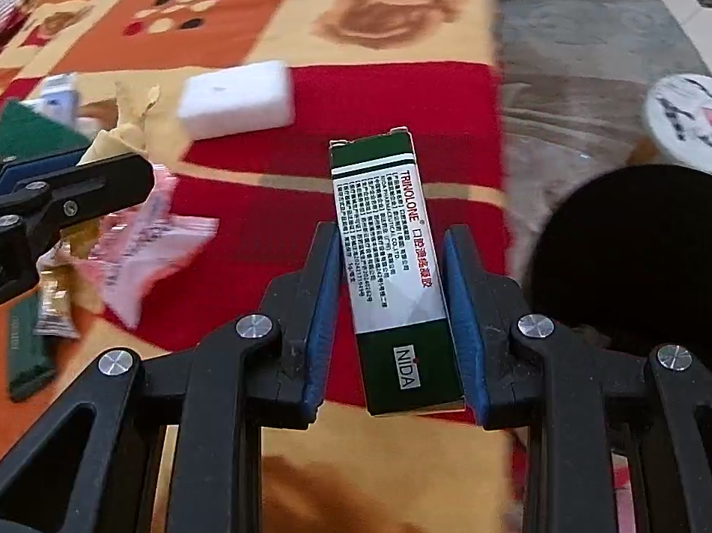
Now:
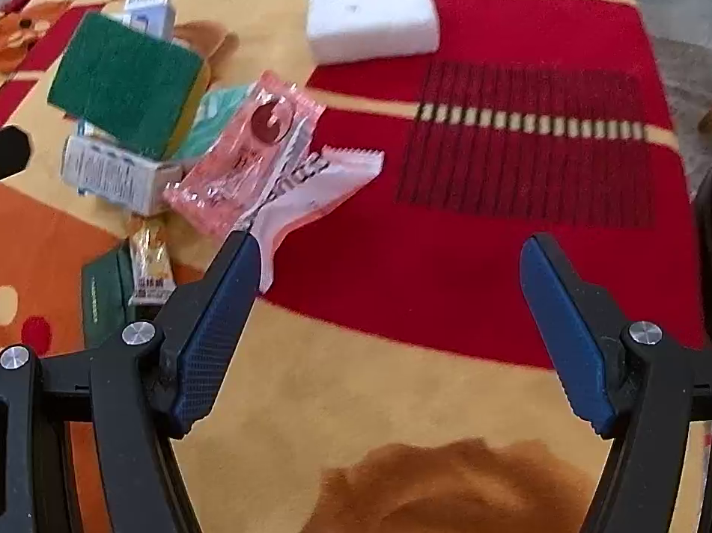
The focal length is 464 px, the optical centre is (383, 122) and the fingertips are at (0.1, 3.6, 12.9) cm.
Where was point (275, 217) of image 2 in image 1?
[138, 269]
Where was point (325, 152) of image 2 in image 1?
[173, 218]
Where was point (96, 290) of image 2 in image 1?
[17, 324]
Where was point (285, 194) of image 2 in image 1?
[140, 252]
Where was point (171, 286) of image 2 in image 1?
[68, 322]
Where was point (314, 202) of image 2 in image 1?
[165, 258]
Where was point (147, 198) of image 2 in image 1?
[50, 252]
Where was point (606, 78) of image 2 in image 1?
[440, 140]
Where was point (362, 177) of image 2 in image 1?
[201, 239]
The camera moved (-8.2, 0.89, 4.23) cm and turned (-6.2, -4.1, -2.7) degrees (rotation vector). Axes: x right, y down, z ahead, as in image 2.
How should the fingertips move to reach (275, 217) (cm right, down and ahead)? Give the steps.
In image 1: (138, 269)
Lens distortion: too large to triangulate
Depth by eye ≈ 21.6 cm
Right of the camera ≈ -5.2 cm
Down from the camera ≈ 4.6 cm
Offset = (right, down, depth) - fingertips = (-5.2, 4.6, 21.6) - (0.1, 3.6, 12.9) = (-5.3, 1.0, 8.7) cm
Between the fingers? no
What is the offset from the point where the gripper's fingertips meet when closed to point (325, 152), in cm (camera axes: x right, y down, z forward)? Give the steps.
In image 1: (173, 218)
Lens distortion: too large to triangulate
Depth by eye ≈ 22.5 cm
Right of the camera = (x - centre x) × depth / focal length = (325 - 383) × 22.5 / 464 = -2.8 cm
Down from the camera = (y - centre y) × depth / focal length = (152 - 122) × 22.5 / 464 = 1.5 cm
Offset = (right, down, depth) - fingertips = (-2.8, 1.5, 22.5) - (0.1, 3.6, 12.9) = (-2.9, -2.1, 9.6) cm
Between the fingers? no
